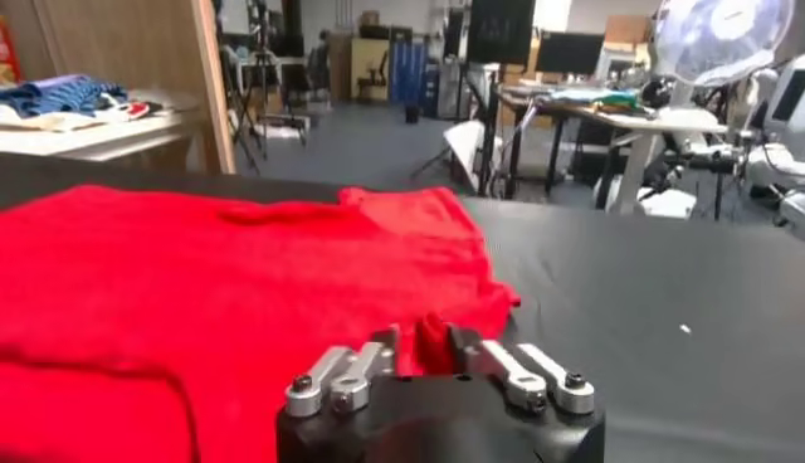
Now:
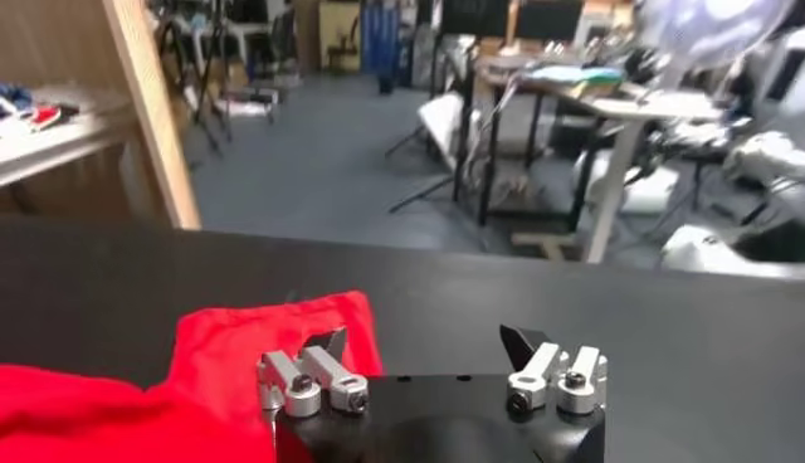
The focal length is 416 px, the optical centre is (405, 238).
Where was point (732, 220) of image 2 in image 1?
hidden
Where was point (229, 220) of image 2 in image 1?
hidden
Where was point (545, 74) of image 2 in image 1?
[564, 95]
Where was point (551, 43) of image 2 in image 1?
[572, 76]
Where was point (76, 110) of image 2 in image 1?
[160, 106]
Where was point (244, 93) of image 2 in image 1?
[279, 118]
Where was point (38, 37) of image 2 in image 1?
[126, 52]
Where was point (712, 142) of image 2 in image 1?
[721, 151]
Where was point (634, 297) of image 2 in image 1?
[624, 226]
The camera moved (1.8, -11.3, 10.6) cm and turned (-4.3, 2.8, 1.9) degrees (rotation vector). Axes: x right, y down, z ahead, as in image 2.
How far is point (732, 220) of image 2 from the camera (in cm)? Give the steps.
Match in image 1: hidden, so can't triangulate
Depth ≈ 238.5 cm
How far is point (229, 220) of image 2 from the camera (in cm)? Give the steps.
Match in image 1: hidden, so can't triangulate
Depth ≈ 227.3 cm
